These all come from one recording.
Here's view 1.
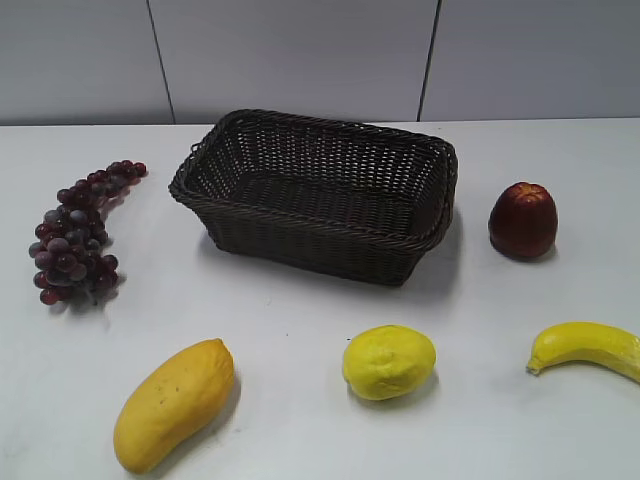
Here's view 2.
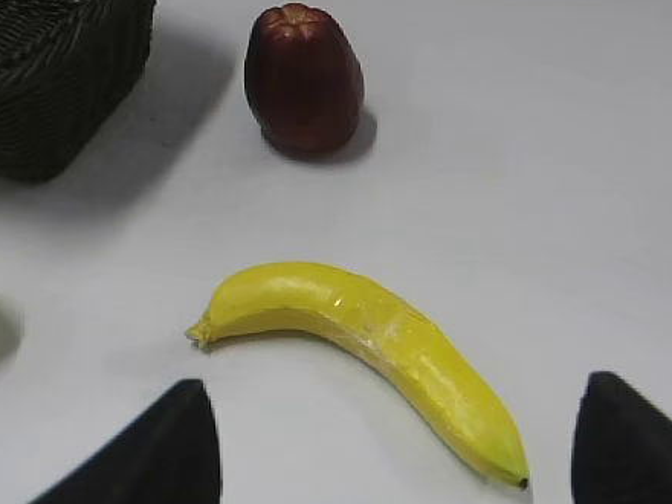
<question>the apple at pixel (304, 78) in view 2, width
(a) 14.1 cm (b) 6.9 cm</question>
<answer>(b) 6.9 cm</answer>
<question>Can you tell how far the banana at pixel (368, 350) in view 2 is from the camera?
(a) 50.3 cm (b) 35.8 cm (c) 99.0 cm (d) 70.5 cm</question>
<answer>(b) 35.8 cm</answer>
